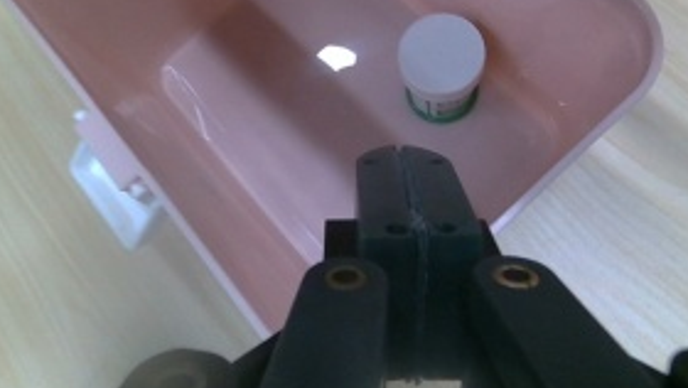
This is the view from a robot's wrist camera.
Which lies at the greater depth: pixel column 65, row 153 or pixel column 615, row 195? pixel column 65, row 153
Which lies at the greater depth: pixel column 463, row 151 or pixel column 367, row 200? pixel column 463, row 151
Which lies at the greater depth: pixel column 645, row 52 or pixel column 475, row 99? pixel column 475, row 99
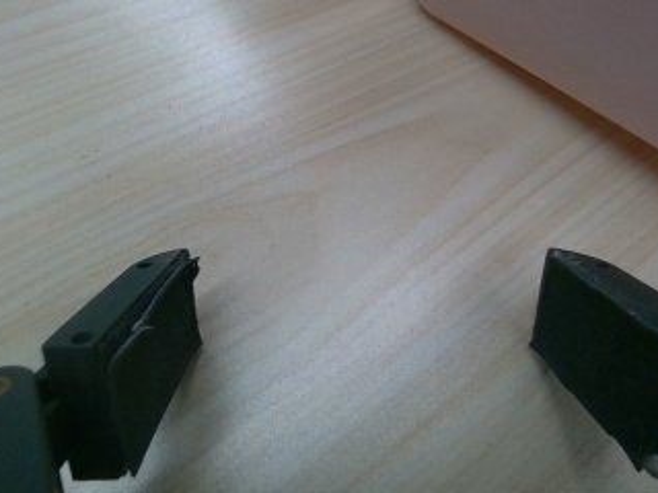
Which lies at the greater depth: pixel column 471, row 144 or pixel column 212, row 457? pixel column 471, row 144
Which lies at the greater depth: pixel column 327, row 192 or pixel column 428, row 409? pixel column 327, row 192
